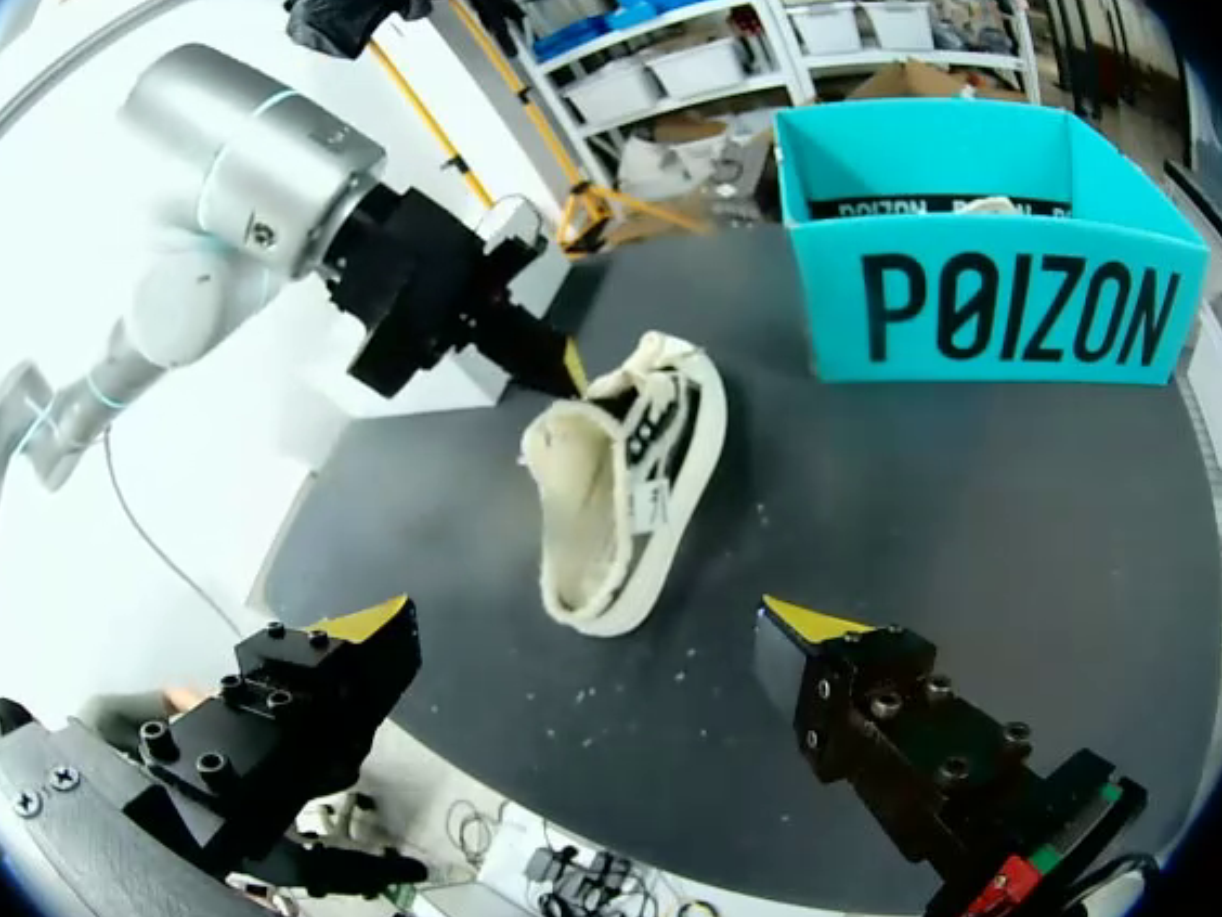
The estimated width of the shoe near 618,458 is 139 millimeters.
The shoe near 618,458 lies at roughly 291 millimeters from the camera.
